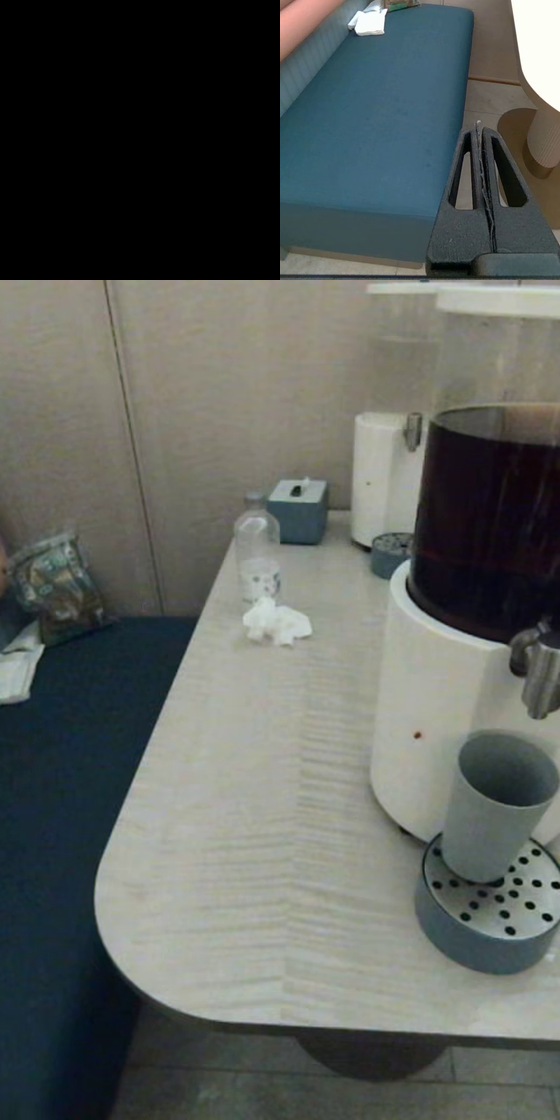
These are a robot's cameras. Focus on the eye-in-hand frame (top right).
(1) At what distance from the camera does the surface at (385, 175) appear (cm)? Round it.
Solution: 59 cm.
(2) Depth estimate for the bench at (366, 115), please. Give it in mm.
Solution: 726 mm.
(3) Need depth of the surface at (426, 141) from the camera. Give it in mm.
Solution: 658 mm.
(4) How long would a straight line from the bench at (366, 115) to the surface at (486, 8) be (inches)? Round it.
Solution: 39 in.
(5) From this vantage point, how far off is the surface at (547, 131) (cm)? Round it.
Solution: 94 cm.
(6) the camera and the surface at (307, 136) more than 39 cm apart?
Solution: Yes.
